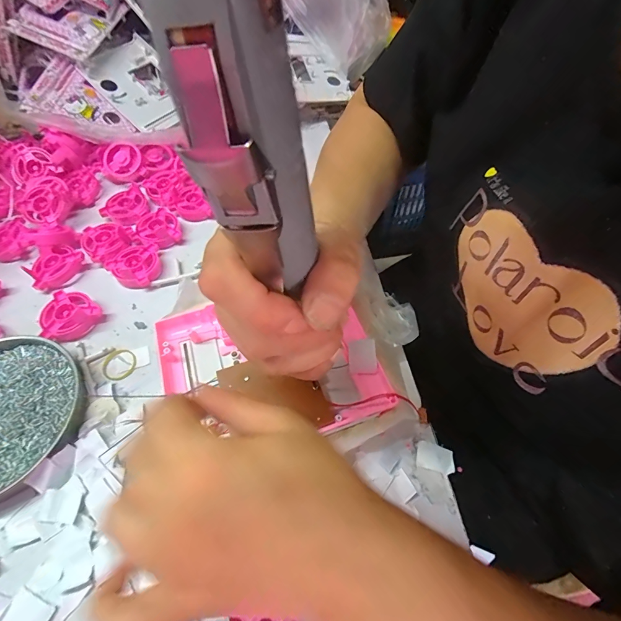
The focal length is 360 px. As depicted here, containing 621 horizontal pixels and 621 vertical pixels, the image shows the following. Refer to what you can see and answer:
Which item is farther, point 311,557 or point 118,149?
point 118,149

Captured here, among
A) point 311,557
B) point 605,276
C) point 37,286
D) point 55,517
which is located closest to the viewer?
point 311,557

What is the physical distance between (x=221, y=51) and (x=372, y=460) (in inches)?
10.55

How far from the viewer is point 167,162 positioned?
18.61 inches

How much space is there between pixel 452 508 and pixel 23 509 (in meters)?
0.312

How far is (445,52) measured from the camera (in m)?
0.231

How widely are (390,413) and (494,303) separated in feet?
0.342

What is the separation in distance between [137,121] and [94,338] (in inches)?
12.59

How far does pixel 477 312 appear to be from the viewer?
0.236m

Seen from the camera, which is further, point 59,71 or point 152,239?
point 59,71

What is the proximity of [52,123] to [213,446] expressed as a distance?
50.4 cm

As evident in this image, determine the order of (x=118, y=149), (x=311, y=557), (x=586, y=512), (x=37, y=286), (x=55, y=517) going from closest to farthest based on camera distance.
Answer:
(x=311, y=557) < (x=55, y=517) < (x=586, y=512) < (x=37, y=286) < (x=118, y=149)

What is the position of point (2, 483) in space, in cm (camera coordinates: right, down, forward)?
(-22.8, 12.8, 26.3)

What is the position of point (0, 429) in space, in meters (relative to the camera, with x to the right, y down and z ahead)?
(-0.251, 0.096, 0.289)

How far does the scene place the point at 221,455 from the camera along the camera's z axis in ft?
0.453

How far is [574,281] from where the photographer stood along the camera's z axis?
175 mm

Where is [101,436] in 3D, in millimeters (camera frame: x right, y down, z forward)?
(-163, 98, 277)

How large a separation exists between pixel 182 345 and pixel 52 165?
0.331m

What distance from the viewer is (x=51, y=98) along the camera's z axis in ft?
1.506

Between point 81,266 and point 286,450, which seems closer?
point 286,450

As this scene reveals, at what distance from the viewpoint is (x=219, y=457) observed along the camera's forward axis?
137 millimetres

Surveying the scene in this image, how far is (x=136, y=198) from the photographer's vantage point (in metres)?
0.436

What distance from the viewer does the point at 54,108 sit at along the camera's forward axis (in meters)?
0.457
